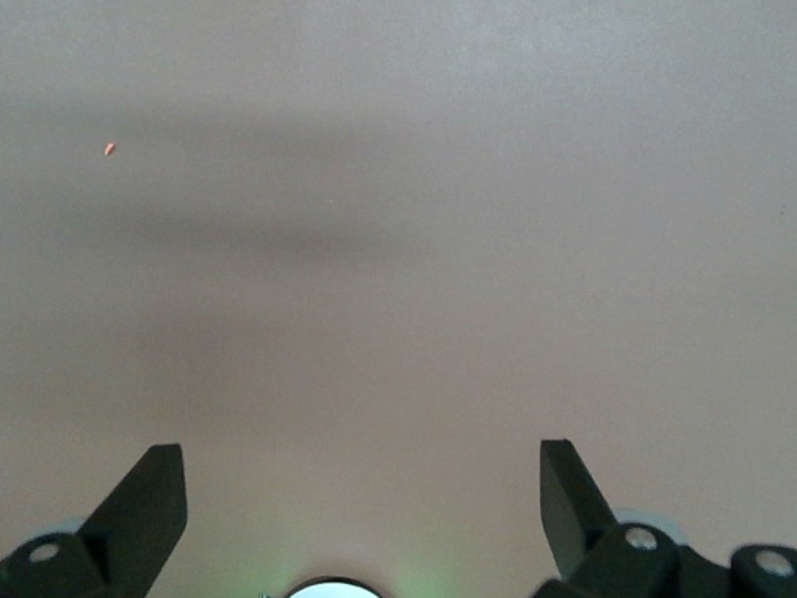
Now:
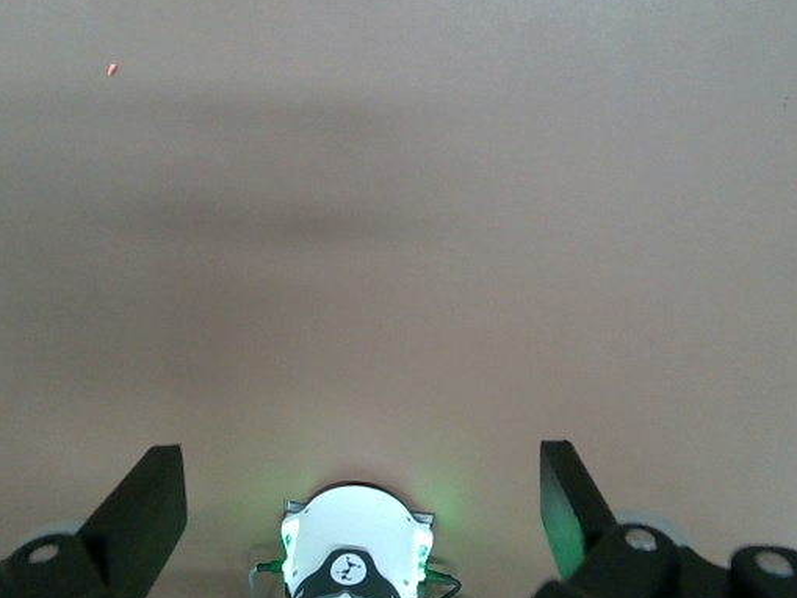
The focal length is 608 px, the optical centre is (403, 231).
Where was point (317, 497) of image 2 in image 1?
[295, 593]
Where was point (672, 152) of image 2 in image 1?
[668, 253]
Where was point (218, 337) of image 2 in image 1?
[199, 423]
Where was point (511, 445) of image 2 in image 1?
[499, 541]
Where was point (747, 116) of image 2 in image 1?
[742, 221]
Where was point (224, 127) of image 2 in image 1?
[219, 211]
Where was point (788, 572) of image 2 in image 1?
on the gripper
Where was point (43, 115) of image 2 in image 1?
[31, 191]
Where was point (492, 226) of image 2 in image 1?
[487, 319]
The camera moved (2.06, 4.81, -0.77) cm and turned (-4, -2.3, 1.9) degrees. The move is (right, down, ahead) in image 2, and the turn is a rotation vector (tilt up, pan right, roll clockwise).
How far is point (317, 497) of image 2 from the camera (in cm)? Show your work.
In image 1: (295, 593)
Lens distortion: small
With the camera's turn undone = (295, 593) rotated by (4, 2.3, -1.9) degrees = (334, 539)
Parallax in y = 539 - 497 = 42 px
Pixels from centre = 539 - 231 = 308 px
Depth = (focal length × move down - pixels from centre × move ahead) / parallax = (608 × 4.81 - 308 × (-0.77)) / 42 = (2924.48 - (-237.16)) / 42 = 3161.64 / 42 = 75.3 cm
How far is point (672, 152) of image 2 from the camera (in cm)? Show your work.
In image 1: (668, 253)
Lens distortion: small
With the camera's turn undone = (668, 253) rotated by (4, 2.3, -1.9) degrees = (698, 201)
Parallax in y = 201 - 152 = 49 px
Pixels from centre = 201 - 231 = -30 px
Depth = (focal length × move down - pixels from centre × move ahead) / parallax = (608 × 4.81 - (-30) × (-0.77)) / 49 = (2924.48 - 23.1) / 49 = 2901.38 / 49 = 59.2 cm
